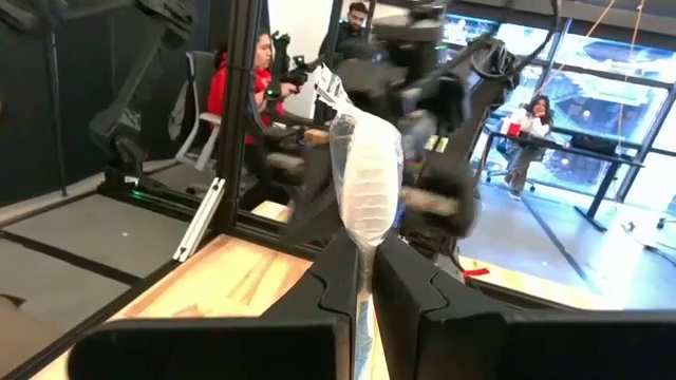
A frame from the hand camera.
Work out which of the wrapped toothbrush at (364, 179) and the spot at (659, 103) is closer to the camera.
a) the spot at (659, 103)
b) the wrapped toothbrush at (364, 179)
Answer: b
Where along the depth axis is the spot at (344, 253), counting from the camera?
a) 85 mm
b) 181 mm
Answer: a
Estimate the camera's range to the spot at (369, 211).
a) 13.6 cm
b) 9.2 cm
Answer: b
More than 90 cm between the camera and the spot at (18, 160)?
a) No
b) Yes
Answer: b
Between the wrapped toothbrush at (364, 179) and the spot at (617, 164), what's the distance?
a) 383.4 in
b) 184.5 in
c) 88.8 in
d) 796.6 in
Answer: b
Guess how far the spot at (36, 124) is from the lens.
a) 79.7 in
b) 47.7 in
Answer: a
